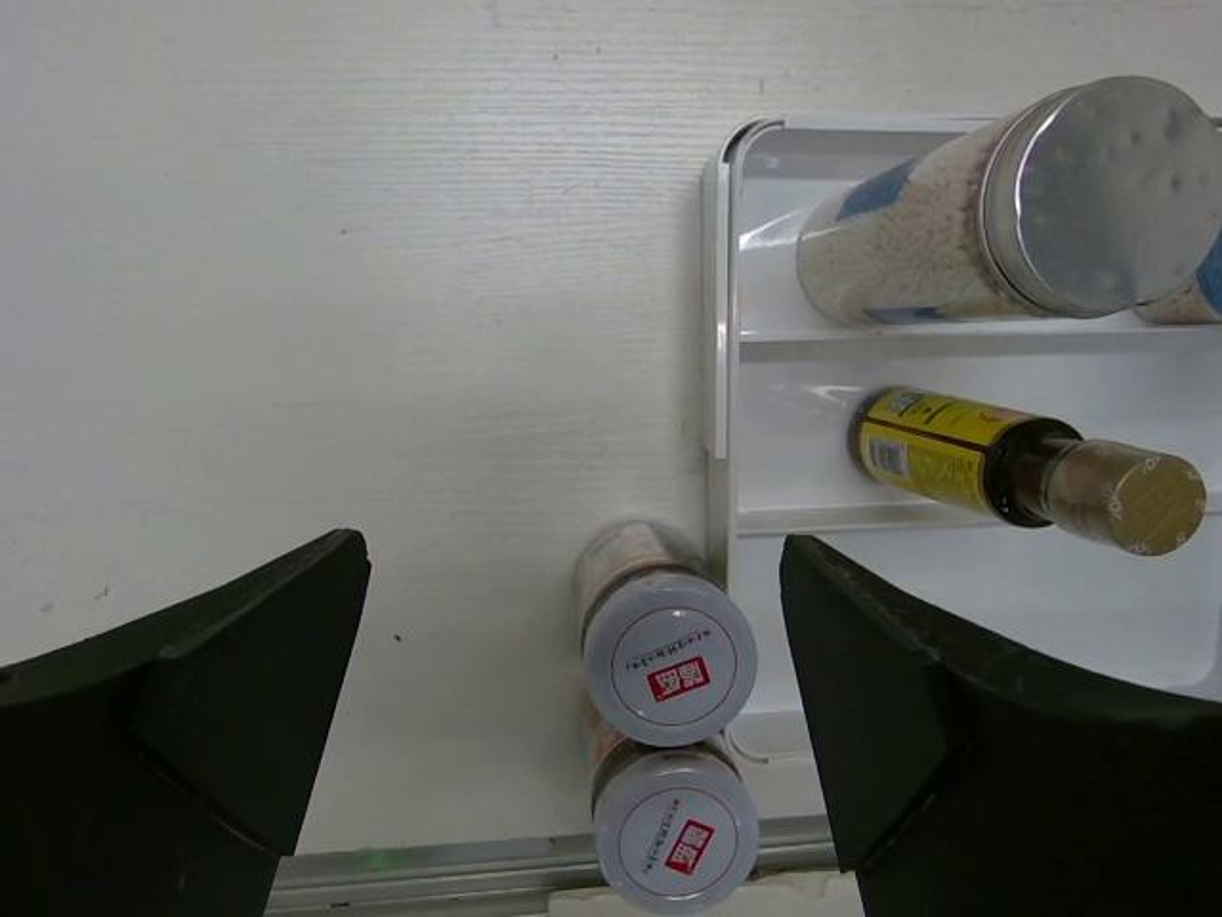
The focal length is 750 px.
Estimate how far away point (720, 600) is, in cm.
26.1
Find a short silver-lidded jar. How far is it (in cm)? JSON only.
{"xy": [1075, 209], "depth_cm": 18.2}
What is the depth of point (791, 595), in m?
0.142
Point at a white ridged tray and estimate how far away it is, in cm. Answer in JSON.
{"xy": [787, 373], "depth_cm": 33.8}
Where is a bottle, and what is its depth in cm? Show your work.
Location: (1016, 467)
Edges: (1014, 525), (1039, 417)
Apparent size = √((1039 − 1014)² + (525 − 417)²) = 111 px
Physical size ≈ 3.6 cm
Distance from the camera = focal length × physical size / apparent size = 750 × 3.6 / 111 = 24.3 cm
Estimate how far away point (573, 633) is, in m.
0.357
